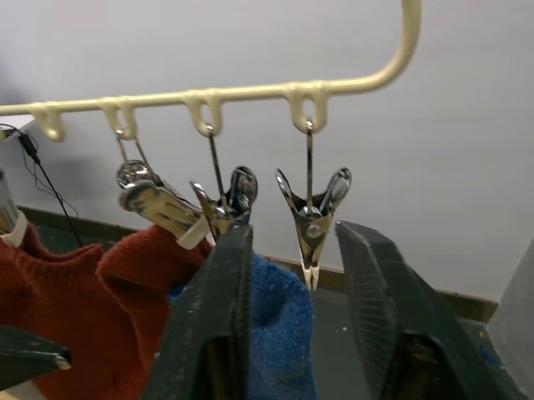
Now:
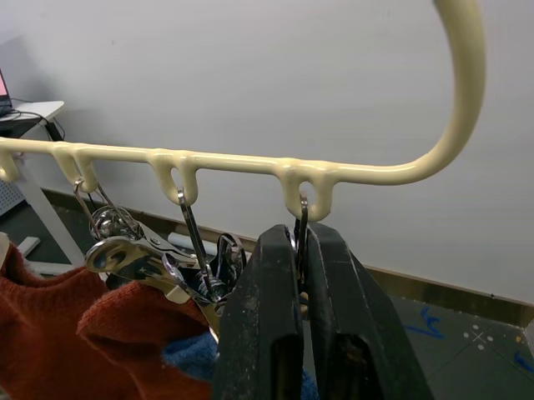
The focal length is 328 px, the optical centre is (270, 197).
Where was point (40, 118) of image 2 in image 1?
[13, 130]
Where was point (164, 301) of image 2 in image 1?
[175, 246]
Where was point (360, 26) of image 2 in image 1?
[328, 44]
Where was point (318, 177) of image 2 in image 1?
moved
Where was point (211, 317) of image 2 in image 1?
on the gripper
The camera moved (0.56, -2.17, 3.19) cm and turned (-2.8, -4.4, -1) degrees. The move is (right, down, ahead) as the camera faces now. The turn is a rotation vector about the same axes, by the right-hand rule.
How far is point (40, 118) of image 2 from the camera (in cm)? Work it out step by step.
In image 1: (13, 130)
Lens distortion: too large to triangulate
Depth by eye ~ 87.6 cm
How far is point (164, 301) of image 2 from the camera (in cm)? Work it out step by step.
In image 1: (175, 246)
Lens distortion: small
Without the rotation = (175, 246) rotated by (2.8, 4.4, 1) degrees = (202, 228)
Shift in y = 228 - 301 = -73 px
Pixels from centre = 228 - 197 = 31 px
Depth = (focal length * move down - pixels from centre * move ahead) / shift = (328 * (-2.17) - 31 * 3.19) / (-73) = (-711.76 - 98.89) / (-73) = -810.65 / (-73) = 11.1 cm
